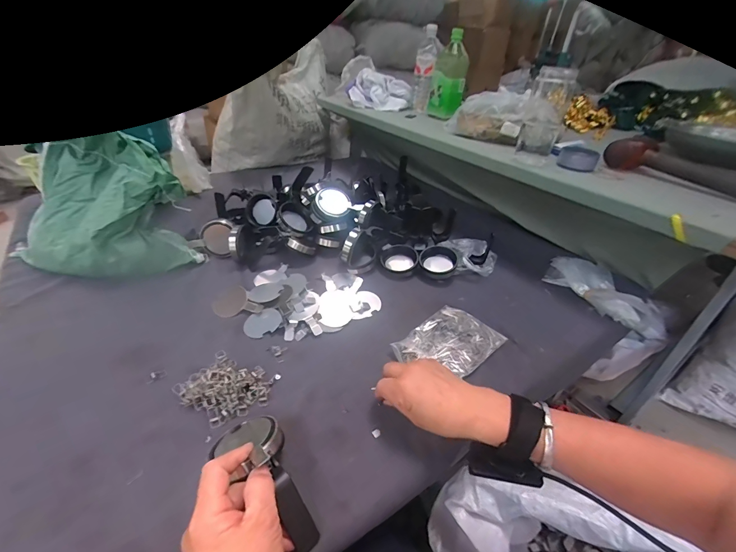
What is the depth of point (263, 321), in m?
0.509
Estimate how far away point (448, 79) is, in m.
0.912
